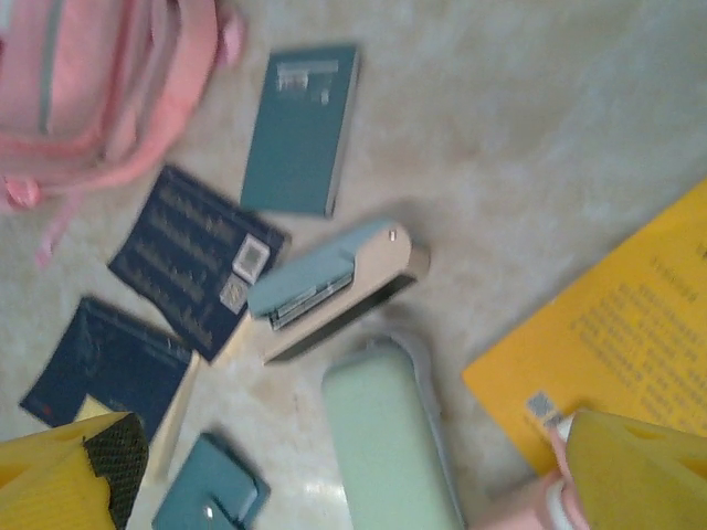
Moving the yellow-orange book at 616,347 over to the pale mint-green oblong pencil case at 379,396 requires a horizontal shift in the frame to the left.
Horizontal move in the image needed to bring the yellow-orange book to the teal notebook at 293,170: left.
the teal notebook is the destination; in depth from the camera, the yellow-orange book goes farther
